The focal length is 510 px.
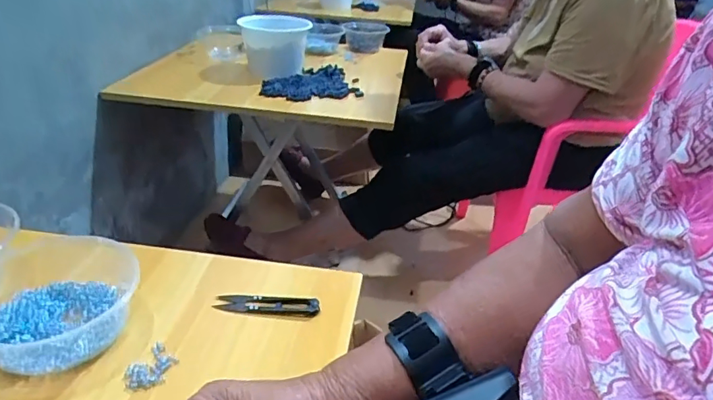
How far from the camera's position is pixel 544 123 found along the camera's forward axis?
1.045m

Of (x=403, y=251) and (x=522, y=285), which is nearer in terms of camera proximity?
(x=522, y=285)

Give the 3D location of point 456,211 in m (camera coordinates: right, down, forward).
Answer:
(0.326, 0.037, 1.655)

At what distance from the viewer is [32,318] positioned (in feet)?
1.467

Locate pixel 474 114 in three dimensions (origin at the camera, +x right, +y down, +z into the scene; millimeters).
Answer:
(316, -230, 1366)

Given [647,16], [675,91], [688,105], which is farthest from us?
[647,16]

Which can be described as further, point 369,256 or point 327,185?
point 327,185

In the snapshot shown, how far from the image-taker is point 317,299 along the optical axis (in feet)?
1.674

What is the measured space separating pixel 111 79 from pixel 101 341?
801 mm

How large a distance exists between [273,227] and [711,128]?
127.2 cm

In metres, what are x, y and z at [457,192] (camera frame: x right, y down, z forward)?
(0.234, -0.018, 1.180)

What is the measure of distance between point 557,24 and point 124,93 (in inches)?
34.14

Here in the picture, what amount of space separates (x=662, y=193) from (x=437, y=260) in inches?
47.36

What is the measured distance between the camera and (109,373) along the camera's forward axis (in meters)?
0.424

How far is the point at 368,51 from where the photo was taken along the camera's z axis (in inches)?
56.99

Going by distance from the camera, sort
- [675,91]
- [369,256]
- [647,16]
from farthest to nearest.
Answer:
[369,256]
[647,16]
[675,91]

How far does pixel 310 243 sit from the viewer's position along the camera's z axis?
3.978 ft

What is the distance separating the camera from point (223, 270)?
0.556 meters

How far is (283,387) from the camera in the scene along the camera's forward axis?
0.327 m

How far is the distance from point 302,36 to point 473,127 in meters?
0.494

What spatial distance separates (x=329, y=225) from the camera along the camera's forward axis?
1192 mm

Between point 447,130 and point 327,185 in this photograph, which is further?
point 327,185
